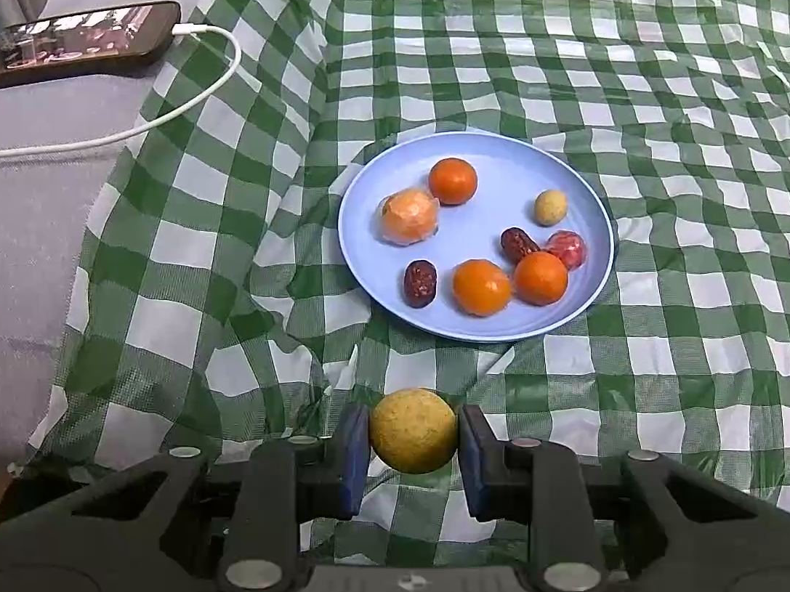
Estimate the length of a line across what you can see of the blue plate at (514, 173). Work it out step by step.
Real size ≈ 20.1 cm
Edges: (342, 203), (610, 270)
Apparent size = sqrt((610 - 342)^2 + (270 - 203)^2) = 276 px
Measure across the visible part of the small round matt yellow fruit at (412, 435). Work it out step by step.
Real size ≈ 2.1 cm
Edges: (409, 389), (416, 472)
Apparent size = sqrt((416 - 409)^2 + (472 - 389)^2) = 83 px
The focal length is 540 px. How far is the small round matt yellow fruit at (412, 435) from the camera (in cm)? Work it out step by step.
Depth = focal length * real size / apparent size = 540 * 2.1 / 83 = 13.7 cm
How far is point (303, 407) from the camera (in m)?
0.301
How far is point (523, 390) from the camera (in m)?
0.334
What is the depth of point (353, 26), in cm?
58.7
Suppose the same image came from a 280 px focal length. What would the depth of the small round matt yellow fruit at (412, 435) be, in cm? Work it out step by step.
Depth = focal length * real size / apparent size = 280 * 2.1 / 83 = 7.1 cm
